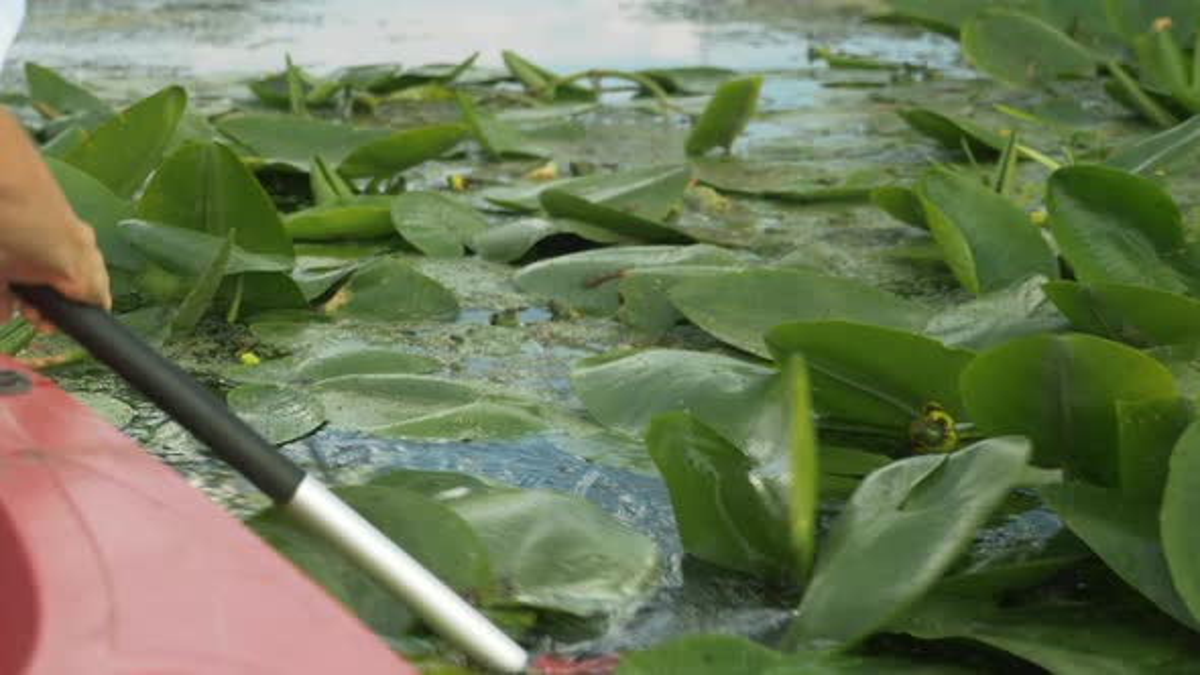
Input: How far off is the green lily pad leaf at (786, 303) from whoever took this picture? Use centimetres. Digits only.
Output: 247.4
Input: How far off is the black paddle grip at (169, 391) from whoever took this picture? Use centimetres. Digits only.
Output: 183.2
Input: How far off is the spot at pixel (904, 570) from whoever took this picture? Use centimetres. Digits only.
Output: 179.5
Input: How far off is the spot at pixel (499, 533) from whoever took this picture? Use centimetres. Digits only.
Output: 197.1
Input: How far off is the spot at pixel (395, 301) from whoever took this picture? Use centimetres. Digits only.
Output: 274.8
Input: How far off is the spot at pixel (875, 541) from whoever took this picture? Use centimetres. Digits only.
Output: 183.8
